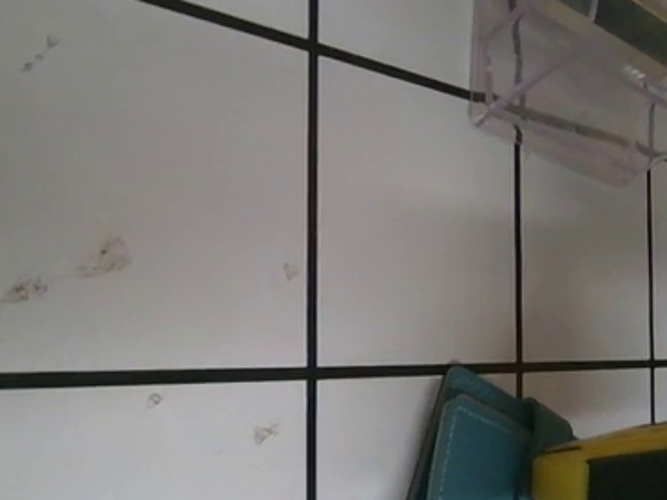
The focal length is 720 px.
<question>Along the viewing direction, how far away is the point at column 341, row 111 (centimeters)? Tell me briefly.</question>
<answer>I'd say 23.1 cm.</answer>
<question>Does the gap between the lens and the point at column 450, row 406 exceed 40 cm?</question>
<answer>no</answer>
<question>Can you tell me whether the point at column 89, row 326 or the point at column 328, row 279 is closer to the camera? Tell me briefly.</question>
<answer>That's the point at column 89, row 326.</answer>
<question>10 cm — is the point at column 432, row 486 closer than that to the camera?</question>
<answer>no</answer>
<question>Depth estimate for the point at column 133, row 395, please. (in centimeters) Tell me briefly.</question>
<answer>I'd estimate 17.7 cm.</answer>
<question>Can you measure the point at column 89, row 326 to the point at column 611, row 51 (centimeters)? Tell me briefly.</question>
<answer>22.9 cm</answer>
